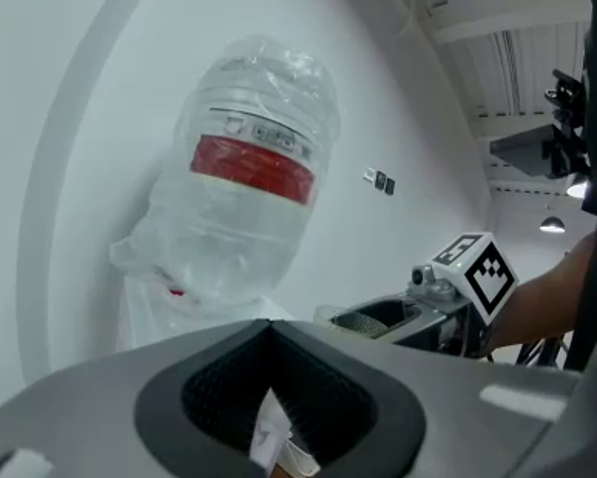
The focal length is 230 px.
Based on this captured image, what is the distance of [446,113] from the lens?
1679mm

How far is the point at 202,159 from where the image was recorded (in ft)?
0.95

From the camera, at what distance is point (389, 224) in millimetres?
1298

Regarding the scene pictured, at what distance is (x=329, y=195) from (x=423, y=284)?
0.74 meters

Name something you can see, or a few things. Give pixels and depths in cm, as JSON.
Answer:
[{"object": "bottle", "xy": [247, 176], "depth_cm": 29.9}]

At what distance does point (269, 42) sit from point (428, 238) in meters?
1.72

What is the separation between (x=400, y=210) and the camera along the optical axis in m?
1.35

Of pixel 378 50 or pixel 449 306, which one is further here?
pixel 378 50

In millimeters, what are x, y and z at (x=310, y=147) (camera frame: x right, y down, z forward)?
(21, -143, 344)

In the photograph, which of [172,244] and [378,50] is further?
[378,50]

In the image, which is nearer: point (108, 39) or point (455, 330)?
point (455, 330)

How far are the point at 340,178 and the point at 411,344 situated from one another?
0.88 metres

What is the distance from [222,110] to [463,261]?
1.177ft

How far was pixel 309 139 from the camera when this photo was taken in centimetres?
33.7

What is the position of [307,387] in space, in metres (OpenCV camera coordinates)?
(0.004, 0.058, 0.084)

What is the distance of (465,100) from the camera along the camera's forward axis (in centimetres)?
203.0

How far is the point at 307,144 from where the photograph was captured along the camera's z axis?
0.34 m

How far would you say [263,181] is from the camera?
309 millimetres
